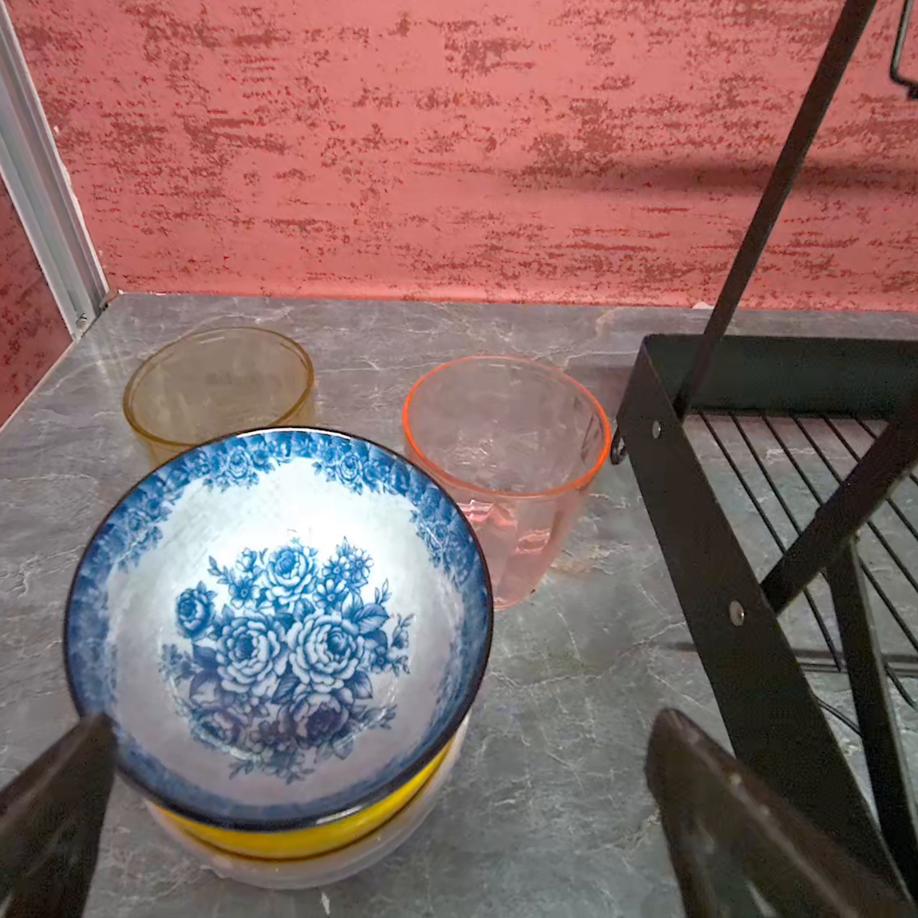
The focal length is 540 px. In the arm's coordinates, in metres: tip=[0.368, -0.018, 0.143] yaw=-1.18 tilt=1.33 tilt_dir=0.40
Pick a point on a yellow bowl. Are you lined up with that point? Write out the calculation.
Yellow bowl: at (318, 840)
Where the gripper would land if it went straight down: (378, 825)
Error right in the picture ≈ -0.015 m
Error up in the picture ≈ 0.001 m
Picture right, in the arm's axes = (cos(yaw), sin(yaw)) = (cos(-1.18), sin(-1.18)) = (0.381, -0.925)
Picture up, in the arm's axes = (-sin(yaw), cos(yaw)) = (0.925, 0.381)
Move = error right * picture right + error up * picture up = -0.015 * (0.381, -0.925) + 0.001 * (0.925, 0.381) = (-0.005, 0.014) m
New position = tip + move = (0.368, -0.018) + (-0.005, 0.014) = (0.363, -0.004) m
Distance to move = sqrt((-0.005)^2 + 0.014^2) = 0.015 m
Lined up (within 0.02 m)? 0.015 < 0.02, so yes
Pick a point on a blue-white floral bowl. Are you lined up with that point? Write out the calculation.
Blue-white floral bowl: at (282, 600)
Where the gripper would land if it went straight down: (378, 825)
Error right in the picture ≈ -0.036 m
Error up in the picture ≈ 0.076 m
Picture right, in the arm's axes = (cos(yaw), sin(yaw)) = (cos(-1.18), sin(-1.18)) = (0.381, -0.925)
Picture up, in the arm's axes = (-sin(yaw), cos(yaw)) = (0.925, 0.381)
Move = error right * picture right + error up * picture up = -0.036 * (0.381, -0.925) + 0.076 * (0.925, 0.381) = (0.057, 0.062) m
New position = tip + move = (0.368, -0.018) + (0.057, 0.062) = (0.425, 0.044) m
Distance to move = sqrt(0.057^2 + 0.062^2) = 0.084 m
Lined up (within 0.02 m)? 0.084 >= 0.02, so no
